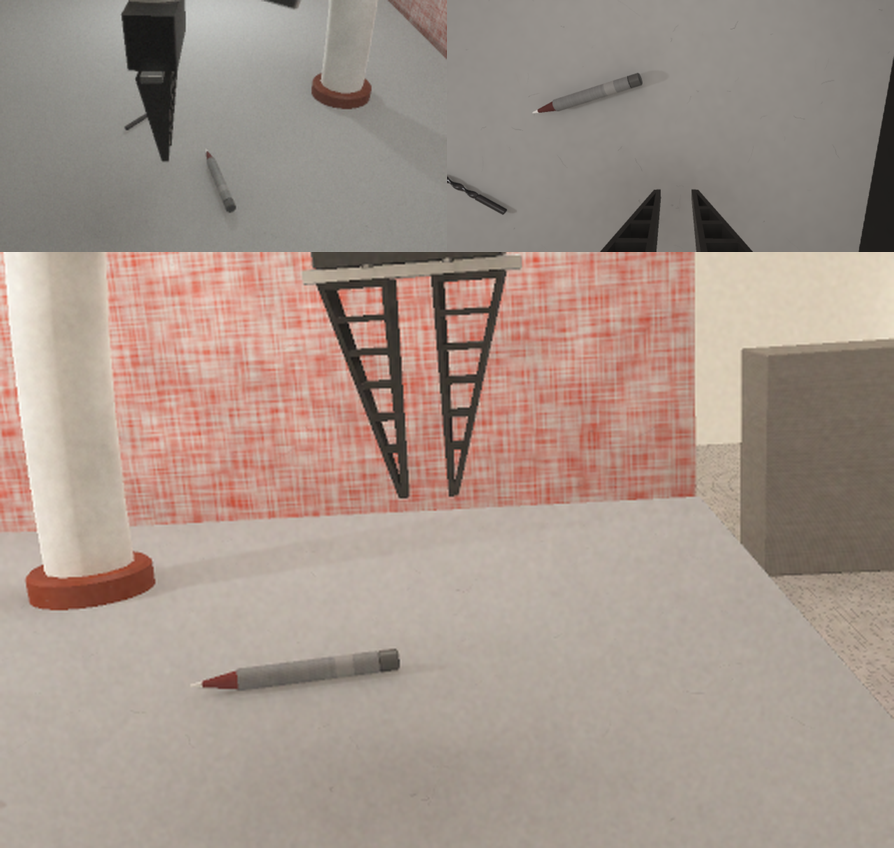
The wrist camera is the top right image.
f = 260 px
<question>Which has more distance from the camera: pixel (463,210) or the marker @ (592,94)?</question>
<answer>pixel (463,210)</answer>
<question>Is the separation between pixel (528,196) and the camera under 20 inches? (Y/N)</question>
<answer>Y</answer>
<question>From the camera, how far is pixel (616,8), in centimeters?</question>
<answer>about 23.1 centimeters</answer>
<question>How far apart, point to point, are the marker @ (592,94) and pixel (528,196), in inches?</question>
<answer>about 5.6 inches</answer>
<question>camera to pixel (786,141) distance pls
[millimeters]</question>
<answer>about 262 millimeters</answer>
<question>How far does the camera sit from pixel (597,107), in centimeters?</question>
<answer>about 25.6 centimeters</answer>
